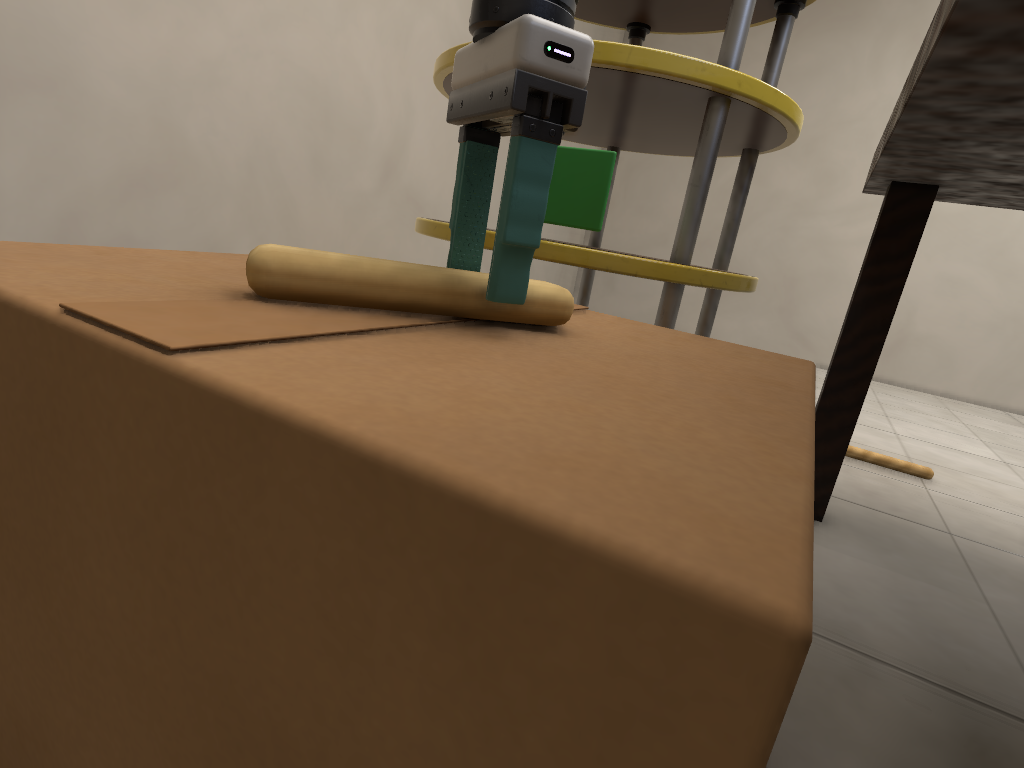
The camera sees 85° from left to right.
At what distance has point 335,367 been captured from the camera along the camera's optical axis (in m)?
0.228

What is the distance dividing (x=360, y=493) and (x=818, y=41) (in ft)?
12.203

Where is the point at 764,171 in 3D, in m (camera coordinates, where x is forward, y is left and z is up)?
(3.152, -1.424, 1.199)

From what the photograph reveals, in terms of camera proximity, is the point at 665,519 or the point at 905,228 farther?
the point at 905,228

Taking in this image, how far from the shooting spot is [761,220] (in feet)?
10.488

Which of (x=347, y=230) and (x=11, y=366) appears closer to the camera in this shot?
(x=11, y=366)

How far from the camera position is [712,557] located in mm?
131

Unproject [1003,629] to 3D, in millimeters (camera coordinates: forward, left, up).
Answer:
(840, -739, -369)

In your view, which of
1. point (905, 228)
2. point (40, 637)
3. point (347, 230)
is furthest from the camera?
point (347, 230)

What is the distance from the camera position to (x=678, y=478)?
0.175 m

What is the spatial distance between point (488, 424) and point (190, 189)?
60.24 inches

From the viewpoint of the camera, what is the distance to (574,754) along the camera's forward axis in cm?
14.2

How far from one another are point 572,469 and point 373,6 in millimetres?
2021

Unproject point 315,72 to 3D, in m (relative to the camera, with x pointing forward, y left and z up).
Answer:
(1.619, 0.569, 0.902)

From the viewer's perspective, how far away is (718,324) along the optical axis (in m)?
3.392

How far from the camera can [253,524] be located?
7.53 inches

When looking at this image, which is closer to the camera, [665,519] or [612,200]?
[665,519]

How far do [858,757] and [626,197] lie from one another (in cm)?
337.8

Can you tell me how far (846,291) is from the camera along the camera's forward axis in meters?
3.054

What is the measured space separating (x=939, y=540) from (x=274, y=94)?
191.1 cm

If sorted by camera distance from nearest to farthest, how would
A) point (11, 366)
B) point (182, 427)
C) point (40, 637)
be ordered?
1. point (182, 427)
2. point (11, 366)
3. point (40, 637)

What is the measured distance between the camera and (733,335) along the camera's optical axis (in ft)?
11.029

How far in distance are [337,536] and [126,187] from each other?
1.463m
